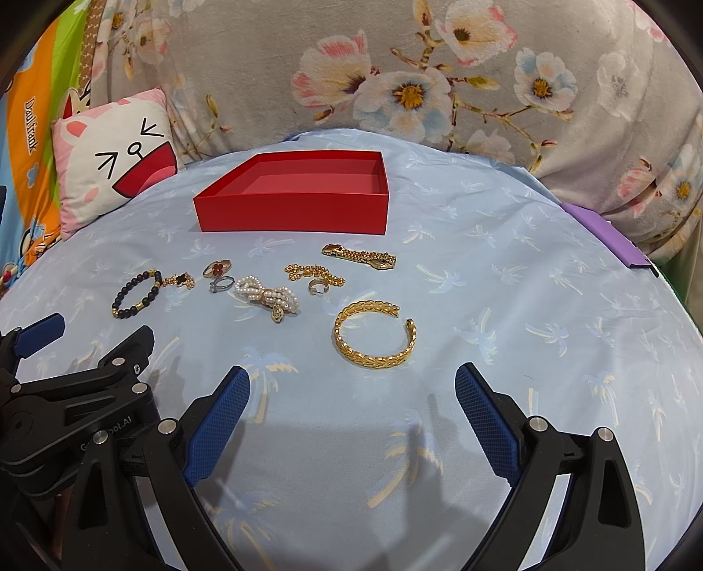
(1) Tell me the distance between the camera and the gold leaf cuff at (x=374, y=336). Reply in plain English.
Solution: In camera coordinates, the gold leaf cuff at (x=374, y=336) has a depth of 19.2 centimetres.
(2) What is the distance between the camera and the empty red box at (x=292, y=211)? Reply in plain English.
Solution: Measured from the camera, the empty red box at (x=292, y=211) is 29.3 centimetres away.
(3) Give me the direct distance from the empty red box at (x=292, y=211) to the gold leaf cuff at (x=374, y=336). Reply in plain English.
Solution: The distance of the empty red box at (x=292, y=211) from the gold leaf cuff at (x=374, y=336) is about 18.0 centimetres.
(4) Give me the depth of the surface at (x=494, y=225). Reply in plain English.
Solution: The depth at the surface at (x=494, y=225) is 34.0 centimetres.
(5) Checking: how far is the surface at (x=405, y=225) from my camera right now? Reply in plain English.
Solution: The surface at (x=405, y=225) sits 33.3 centimetres from the camera.
